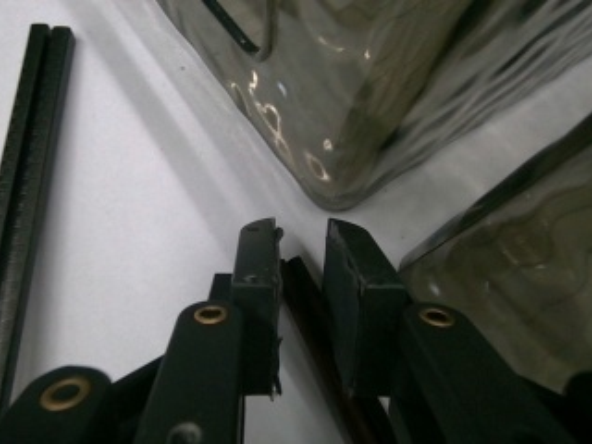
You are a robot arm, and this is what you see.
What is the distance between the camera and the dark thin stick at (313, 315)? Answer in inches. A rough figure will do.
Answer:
4 inches.
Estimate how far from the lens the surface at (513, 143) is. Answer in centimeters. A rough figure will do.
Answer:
14 centimeters.
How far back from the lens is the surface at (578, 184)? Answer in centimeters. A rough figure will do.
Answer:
5 centimeters.
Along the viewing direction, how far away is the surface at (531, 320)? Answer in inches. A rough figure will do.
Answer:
3 inches.
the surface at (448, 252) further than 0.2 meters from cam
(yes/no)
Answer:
No.
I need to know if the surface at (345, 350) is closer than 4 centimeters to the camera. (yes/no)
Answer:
No.
